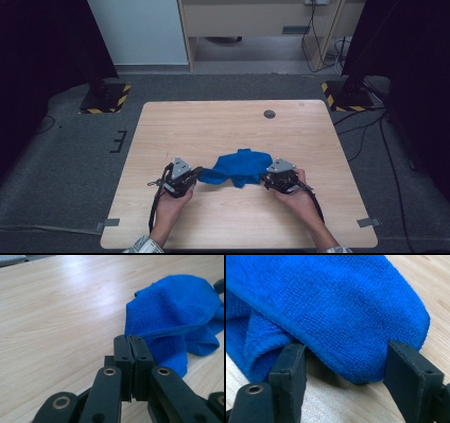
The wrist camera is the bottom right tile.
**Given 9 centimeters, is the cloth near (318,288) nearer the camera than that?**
nope

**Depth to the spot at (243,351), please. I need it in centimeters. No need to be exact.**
10 centimeters

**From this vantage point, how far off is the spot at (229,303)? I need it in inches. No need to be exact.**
4 inches

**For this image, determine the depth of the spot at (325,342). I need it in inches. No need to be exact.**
4 inches

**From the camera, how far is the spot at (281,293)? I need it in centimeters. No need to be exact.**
10 centimeters

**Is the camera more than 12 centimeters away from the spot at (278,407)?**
nope

